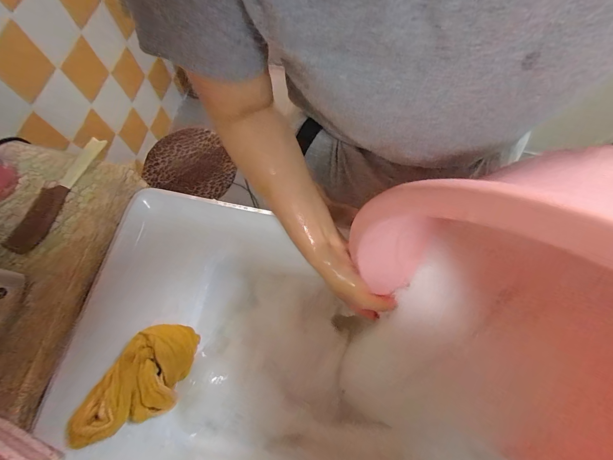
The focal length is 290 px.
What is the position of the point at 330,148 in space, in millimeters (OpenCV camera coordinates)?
(31, -107, 388)

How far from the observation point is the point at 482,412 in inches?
15.79

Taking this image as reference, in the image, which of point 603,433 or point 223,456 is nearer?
point 603,433

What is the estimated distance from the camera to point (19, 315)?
14.41 inches

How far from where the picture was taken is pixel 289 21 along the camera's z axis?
0.193m

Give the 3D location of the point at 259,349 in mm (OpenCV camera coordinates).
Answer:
(-76, 193, 473)

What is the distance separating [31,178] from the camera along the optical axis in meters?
0.451

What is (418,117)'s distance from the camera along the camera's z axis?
0.249 metres

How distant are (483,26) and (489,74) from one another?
4.0 cm

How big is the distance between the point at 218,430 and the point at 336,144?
17.24 inches

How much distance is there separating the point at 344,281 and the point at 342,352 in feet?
0.667

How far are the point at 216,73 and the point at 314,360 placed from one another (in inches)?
17.54

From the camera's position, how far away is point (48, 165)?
460 millimetres

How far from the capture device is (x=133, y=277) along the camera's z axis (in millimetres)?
459

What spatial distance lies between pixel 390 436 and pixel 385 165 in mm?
431

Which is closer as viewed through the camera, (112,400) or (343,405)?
(112,400)

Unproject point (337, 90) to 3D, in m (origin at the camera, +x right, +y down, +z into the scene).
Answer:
(0.025, -0.112, 0.235)

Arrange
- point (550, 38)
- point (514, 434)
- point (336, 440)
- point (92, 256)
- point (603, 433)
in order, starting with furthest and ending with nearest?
point (336, 440), point (92, 256), point (514, 434), point (603, 433), point (550, 38)

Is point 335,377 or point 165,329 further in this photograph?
point 335,377

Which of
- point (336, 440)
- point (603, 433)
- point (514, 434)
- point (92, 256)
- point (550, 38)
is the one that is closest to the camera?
point (550, 38)

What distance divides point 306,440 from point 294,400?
6.1cm

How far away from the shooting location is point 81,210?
1.436 feet

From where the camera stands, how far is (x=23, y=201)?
0.436 meters
